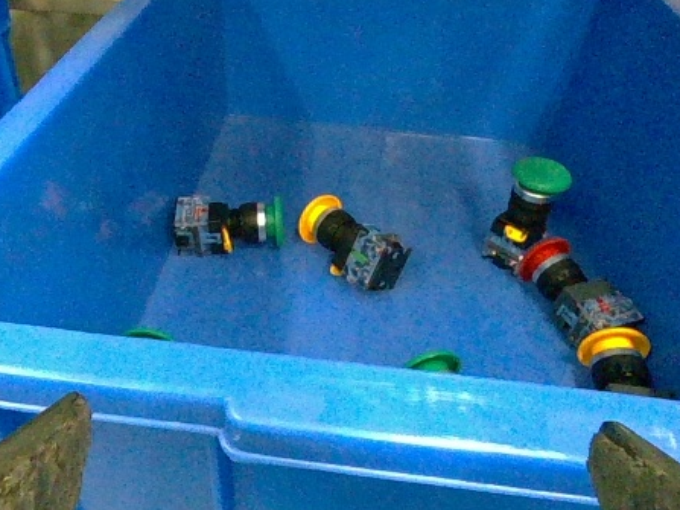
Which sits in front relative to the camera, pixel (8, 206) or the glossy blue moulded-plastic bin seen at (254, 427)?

glossy blue moulded-plastic bin seen at (254, 427)

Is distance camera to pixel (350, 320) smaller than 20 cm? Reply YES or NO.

NO

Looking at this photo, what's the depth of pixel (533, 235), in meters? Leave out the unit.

0.448

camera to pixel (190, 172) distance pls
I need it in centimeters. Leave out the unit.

48.9

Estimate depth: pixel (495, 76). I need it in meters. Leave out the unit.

0.587

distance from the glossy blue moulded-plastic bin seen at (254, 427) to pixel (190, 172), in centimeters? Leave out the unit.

38.1

